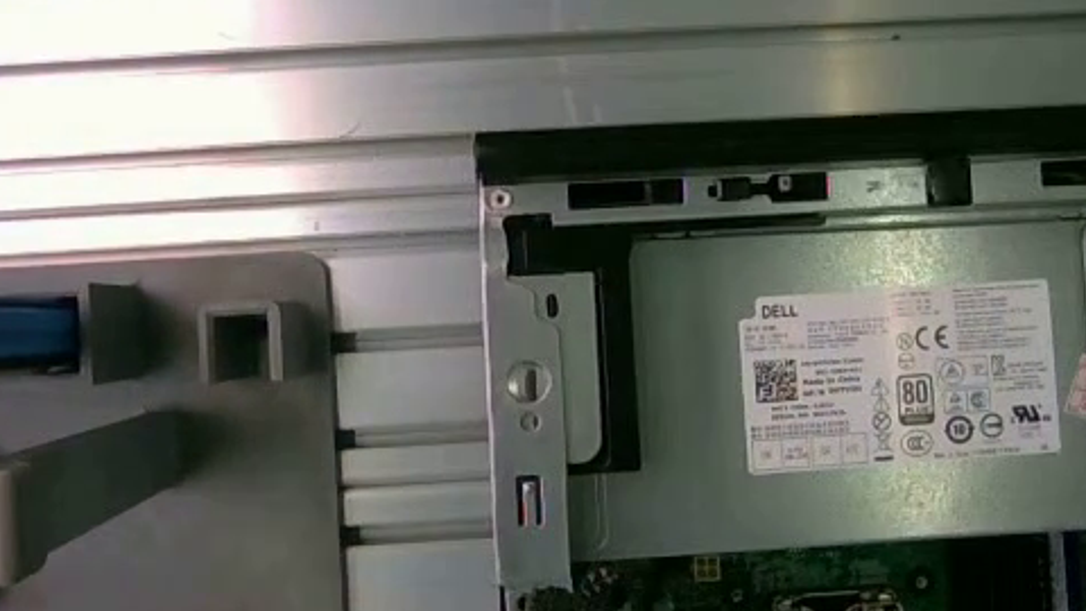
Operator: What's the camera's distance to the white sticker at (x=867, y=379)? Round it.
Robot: Approximately 8 inches.
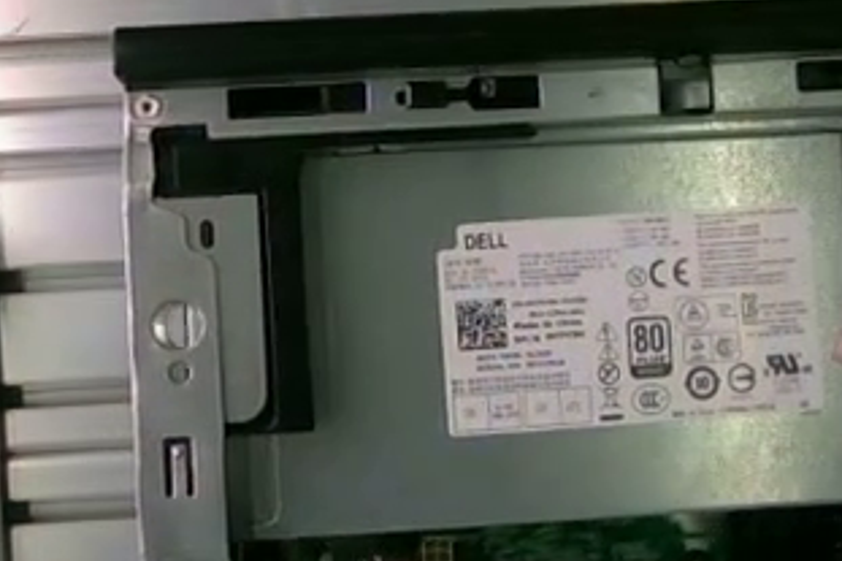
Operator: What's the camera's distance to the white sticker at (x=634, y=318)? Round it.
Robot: Approximately 9 inches.
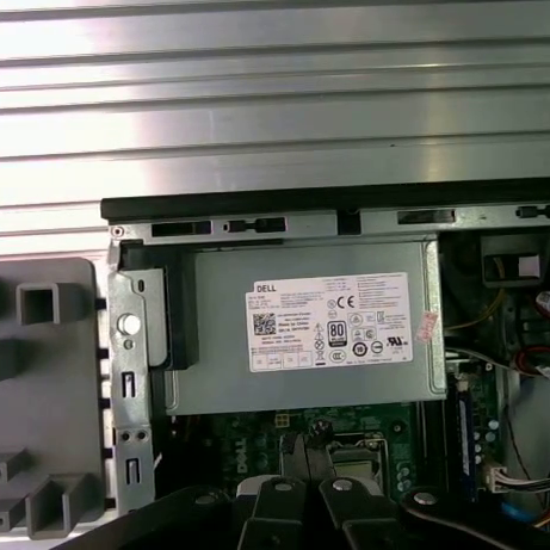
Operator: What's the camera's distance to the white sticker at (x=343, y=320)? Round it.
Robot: Approximately 9 inches.
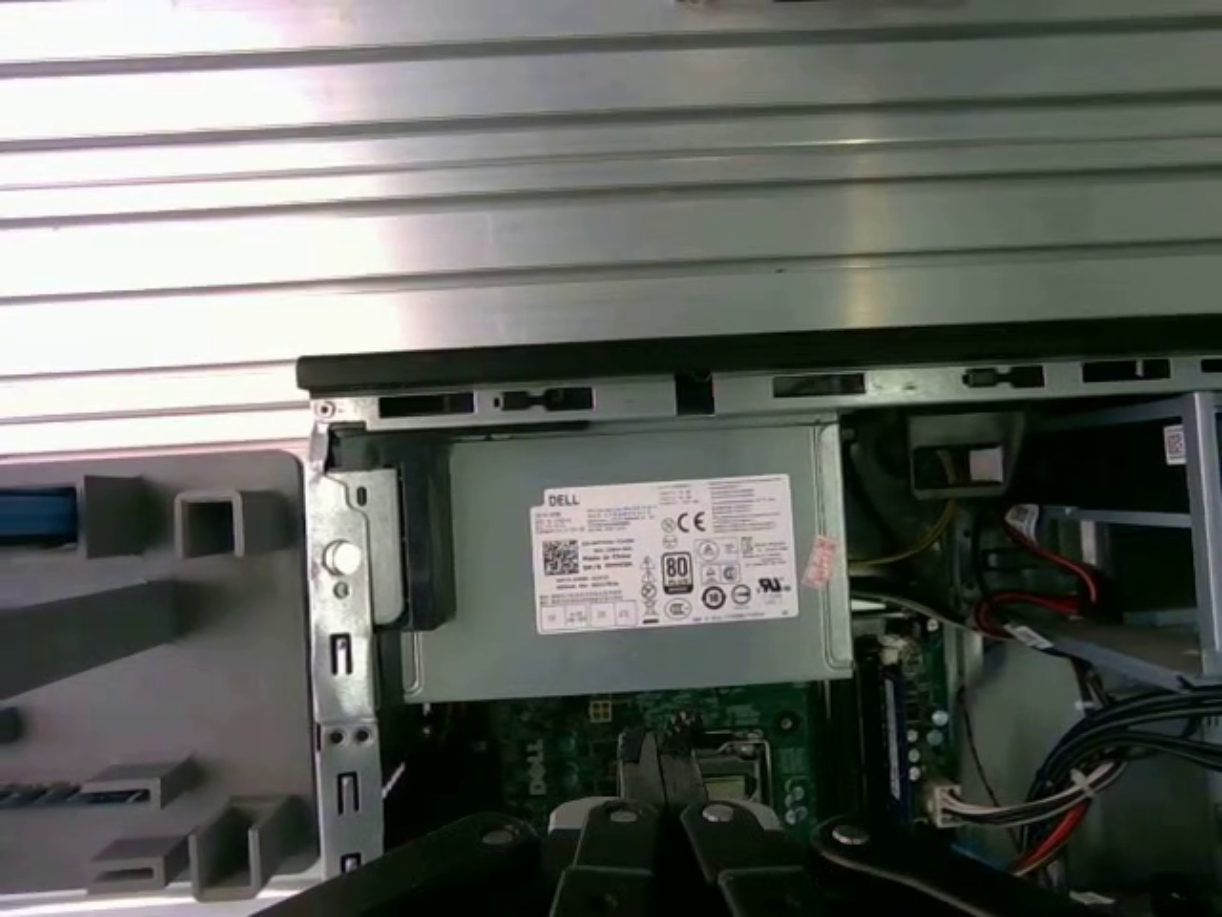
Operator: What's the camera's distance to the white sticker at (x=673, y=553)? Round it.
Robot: Approximately 9 inches.
